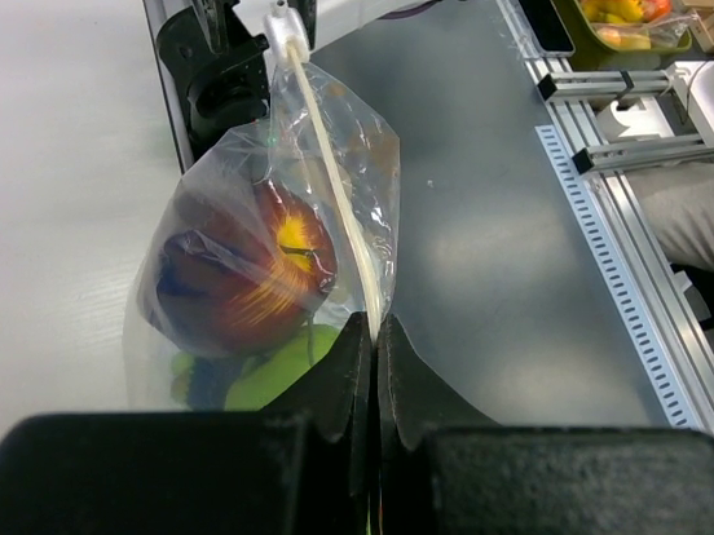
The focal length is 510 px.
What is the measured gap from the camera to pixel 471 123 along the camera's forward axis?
0.663 meters

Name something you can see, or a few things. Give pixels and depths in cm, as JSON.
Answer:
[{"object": "zip-top bag", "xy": [339, 145], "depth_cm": 16.6}]

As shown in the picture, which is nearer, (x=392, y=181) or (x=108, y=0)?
(x=392, y=181)

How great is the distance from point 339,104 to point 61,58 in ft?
1.550

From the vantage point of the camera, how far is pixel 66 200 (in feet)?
1.508

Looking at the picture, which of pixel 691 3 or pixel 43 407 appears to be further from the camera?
pixel 691 3

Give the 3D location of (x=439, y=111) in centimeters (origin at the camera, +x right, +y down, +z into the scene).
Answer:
(10.7, -20.3, 65.2)

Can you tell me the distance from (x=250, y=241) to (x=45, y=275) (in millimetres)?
326

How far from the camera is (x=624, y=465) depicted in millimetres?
31

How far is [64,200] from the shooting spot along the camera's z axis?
45.9 centimetres

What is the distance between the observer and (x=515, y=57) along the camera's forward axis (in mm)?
745

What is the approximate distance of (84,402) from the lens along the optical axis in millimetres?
407

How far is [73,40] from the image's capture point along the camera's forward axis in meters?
0.521

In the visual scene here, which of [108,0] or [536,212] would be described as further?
[536,212]

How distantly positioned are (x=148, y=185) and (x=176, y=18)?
0.159 metres

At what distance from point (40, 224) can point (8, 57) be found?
183 millimetres

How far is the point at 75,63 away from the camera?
0.512 m

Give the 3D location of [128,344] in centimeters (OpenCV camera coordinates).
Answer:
(-19.1, 6.4, 42.7)
